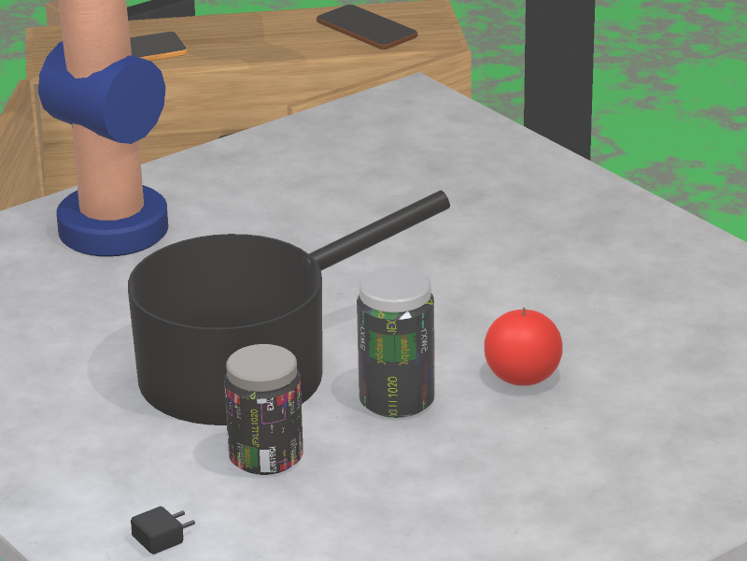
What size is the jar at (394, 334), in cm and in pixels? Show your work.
Physical span ~ 15.3 cm
Endpoints: (394, 266), (396, 417)
Span in the image = sqrt((396 - 394)**2 + (417 - 266)**2) = 151 px
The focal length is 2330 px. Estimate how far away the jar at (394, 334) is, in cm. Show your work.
Depth = focal length * physical span / span in the image = 2330 * 15.3 / 151 = 236.1 cm
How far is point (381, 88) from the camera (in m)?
3.073
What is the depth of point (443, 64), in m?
3.366
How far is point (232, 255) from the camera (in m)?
2.492
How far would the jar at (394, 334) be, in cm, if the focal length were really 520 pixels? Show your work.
Depth = focal length * physical span / span in the image = 520 * 15.3 / 151 = 52.7 cm
